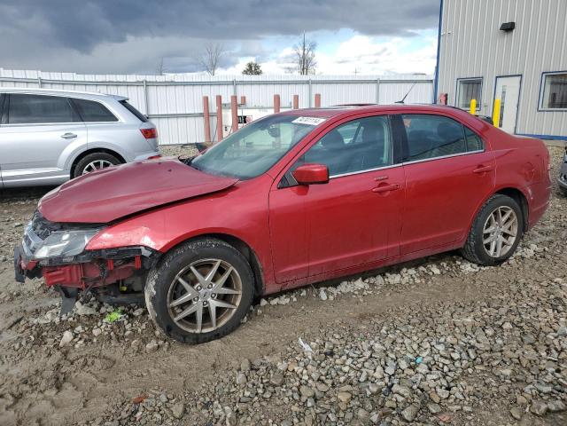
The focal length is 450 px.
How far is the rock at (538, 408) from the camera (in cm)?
249.2
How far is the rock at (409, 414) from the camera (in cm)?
250.2
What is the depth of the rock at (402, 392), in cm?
268.2
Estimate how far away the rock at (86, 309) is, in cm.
363.1
